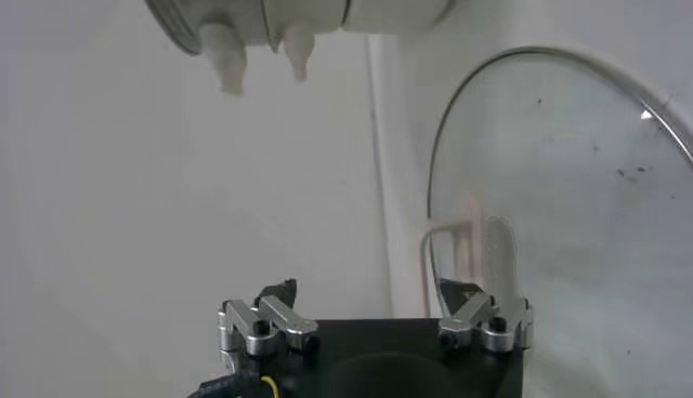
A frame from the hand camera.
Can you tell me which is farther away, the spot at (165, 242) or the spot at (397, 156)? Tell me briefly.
It would be the spot at (165, 242).
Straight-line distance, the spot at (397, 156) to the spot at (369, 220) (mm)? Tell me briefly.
roughly 171 mm
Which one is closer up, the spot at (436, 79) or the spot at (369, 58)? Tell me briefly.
The spot at (436, 79), I think.
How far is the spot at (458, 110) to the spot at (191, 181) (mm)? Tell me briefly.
Looks like 447 mm.
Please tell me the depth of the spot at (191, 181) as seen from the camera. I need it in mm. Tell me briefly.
Roughly 582 mm.
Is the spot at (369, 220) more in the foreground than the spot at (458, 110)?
no
